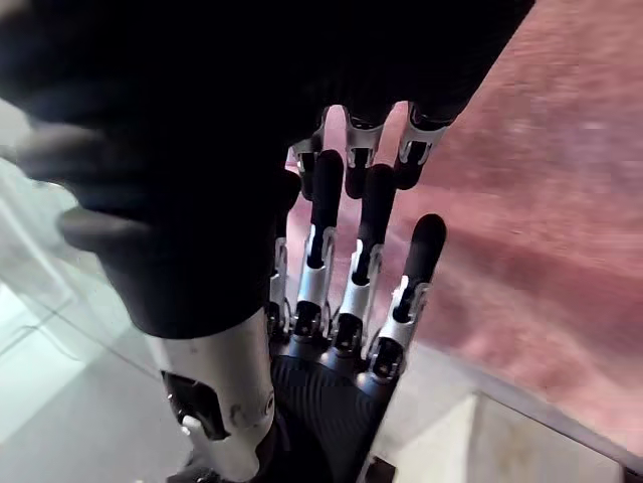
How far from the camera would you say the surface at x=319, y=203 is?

15.2cm.

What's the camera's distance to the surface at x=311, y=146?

14.3cm.

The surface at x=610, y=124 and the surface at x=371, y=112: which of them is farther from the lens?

The surface at x=610, y=124.

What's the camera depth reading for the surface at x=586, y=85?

12.3cm.

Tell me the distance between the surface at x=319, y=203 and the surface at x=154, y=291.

9.8cm.

